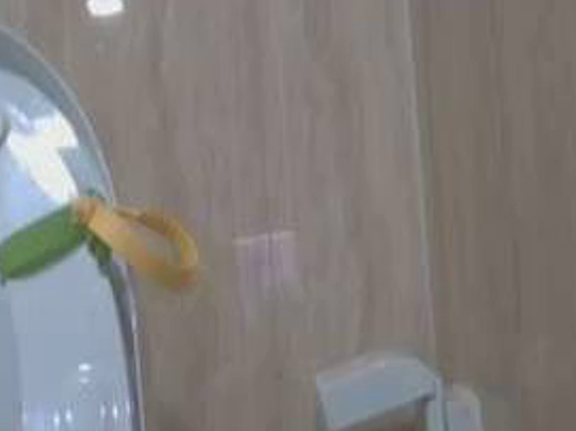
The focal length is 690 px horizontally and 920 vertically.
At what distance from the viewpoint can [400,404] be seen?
2.084ft

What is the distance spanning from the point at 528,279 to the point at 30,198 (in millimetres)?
381

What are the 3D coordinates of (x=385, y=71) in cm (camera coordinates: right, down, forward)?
(11.1, -12.4, 83.7)

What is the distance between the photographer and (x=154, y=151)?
0.824 meters

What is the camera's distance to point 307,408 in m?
0.779

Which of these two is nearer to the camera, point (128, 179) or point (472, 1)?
point (472, 1)

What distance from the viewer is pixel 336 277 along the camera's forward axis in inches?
31.55

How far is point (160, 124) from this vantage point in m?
0.829

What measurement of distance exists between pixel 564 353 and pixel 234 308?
1.313 ft

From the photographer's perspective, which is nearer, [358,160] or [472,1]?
[472,1]

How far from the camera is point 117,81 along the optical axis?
835mm

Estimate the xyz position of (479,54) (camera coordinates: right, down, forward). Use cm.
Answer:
(16.4, -10.3, 63.2)

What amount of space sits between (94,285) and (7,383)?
0.110 meters

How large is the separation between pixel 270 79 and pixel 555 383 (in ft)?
1.477

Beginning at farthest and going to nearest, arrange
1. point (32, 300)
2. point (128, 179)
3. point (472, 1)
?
point (128, 179), point (472, 1), point (32, 300)

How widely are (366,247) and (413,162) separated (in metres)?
0.091

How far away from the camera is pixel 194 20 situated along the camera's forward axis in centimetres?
84.9

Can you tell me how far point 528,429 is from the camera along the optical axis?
0.544 m

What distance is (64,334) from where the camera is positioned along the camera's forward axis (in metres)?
0.475

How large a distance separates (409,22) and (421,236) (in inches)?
7.56

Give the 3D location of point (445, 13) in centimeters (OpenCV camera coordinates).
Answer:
(15.3, -14.7, 71.9)

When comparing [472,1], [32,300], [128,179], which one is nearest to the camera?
[32,300]
